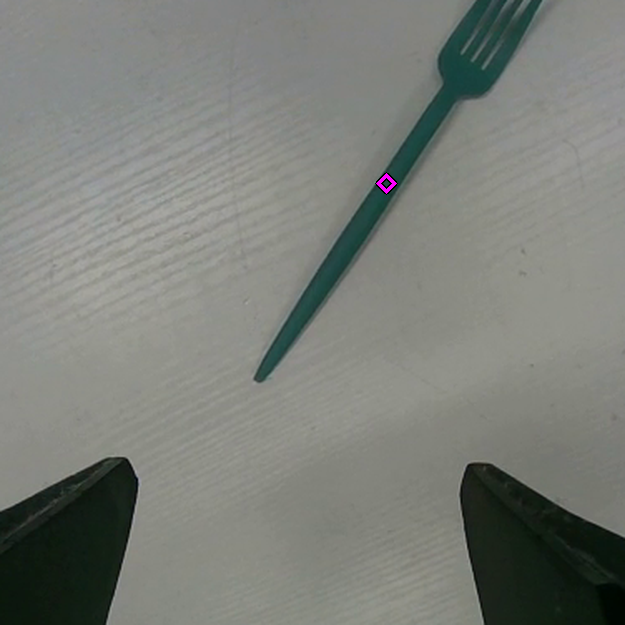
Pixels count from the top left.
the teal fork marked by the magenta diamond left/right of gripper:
Right
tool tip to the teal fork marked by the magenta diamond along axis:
5.3 inches
